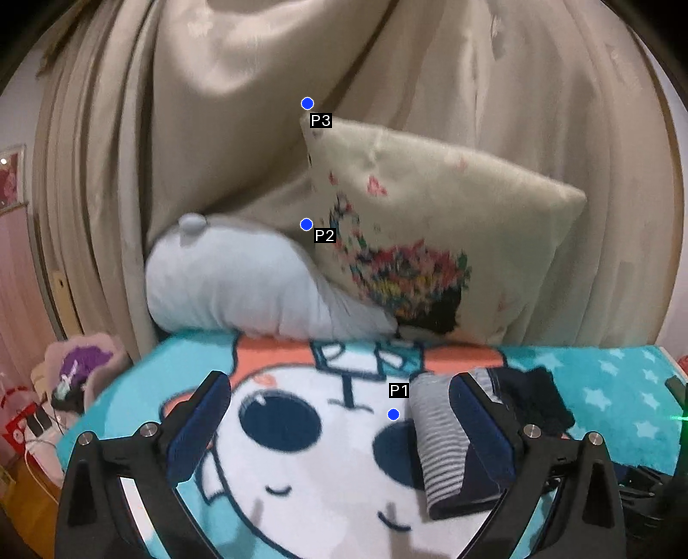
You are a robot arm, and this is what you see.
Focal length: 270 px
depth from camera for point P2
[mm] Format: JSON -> {"result_mm": 400}
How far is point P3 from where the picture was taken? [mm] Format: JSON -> {"result_mm": 333}
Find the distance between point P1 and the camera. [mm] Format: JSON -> {"result_mm": 268}
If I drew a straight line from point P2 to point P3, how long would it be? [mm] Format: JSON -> {"result_mm": 204}
